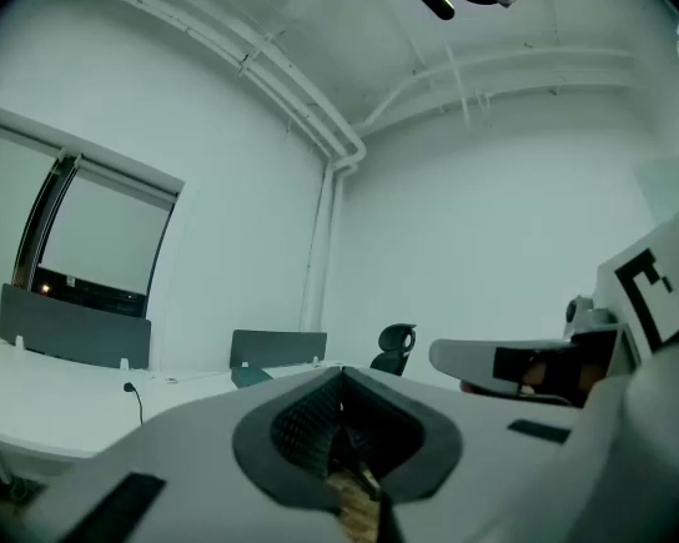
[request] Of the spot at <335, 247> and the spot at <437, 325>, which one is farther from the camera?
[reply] the spot at <335, 247>
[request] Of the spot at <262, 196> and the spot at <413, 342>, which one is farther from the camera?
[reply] the spot at <262, 196>
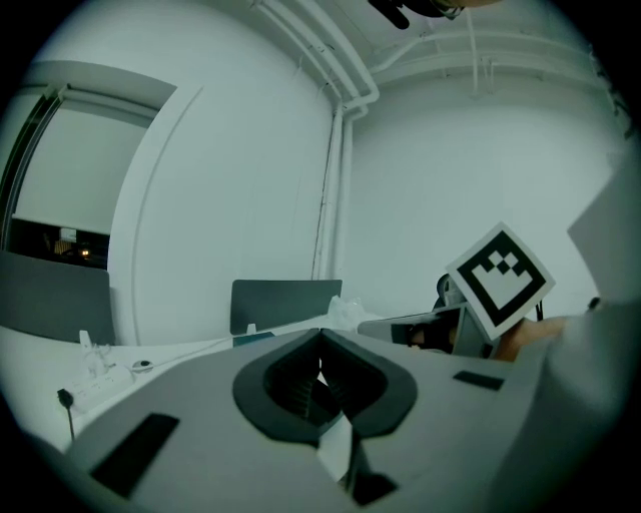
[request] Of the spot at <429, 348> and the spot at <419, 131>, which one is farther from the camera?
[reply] the spot at <419, 131>
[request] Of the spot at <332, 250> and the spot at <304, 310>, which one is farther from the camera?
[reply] the spot at <332, 250>
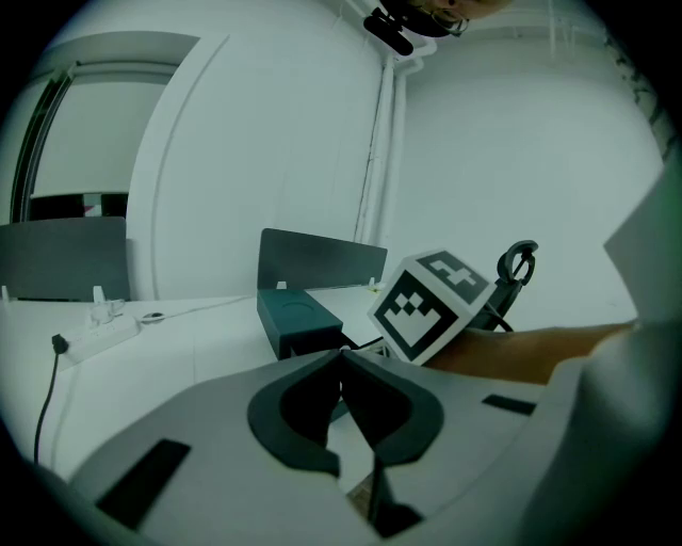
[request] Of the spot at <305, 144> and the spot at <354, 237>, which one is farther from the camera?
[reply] the spot at <354, 237>
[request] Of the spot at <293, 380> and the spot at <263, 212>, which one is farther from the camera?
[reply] the spot at <263, 212>
